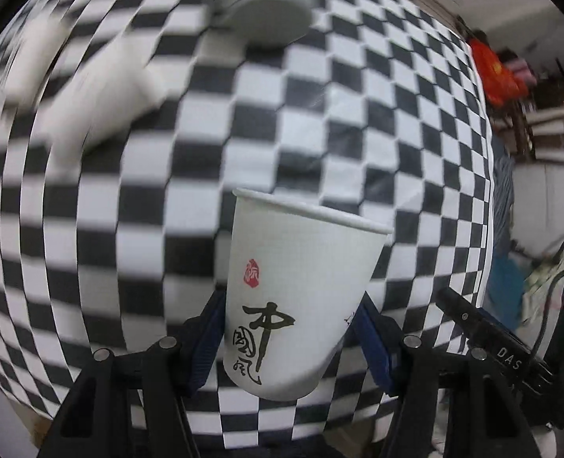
What's the z-distance of the point at x=393, y=282 from the camera? Give it in centimetres. Answer in JSON. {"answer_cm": 26.2}
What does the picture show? A black gripper holds a white paper cup above a checkered table with other blurry objects on it.
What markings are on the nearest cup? It has black East Asian-style characters and a small red mark.
Can you tell me whether the point at x=296, y=28 or the black-and-white checkered table at pixel x=327, y=120 is closer to the camera? Answer in JSON. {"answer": "point at x=296, y=28"}
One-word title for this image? Grasping
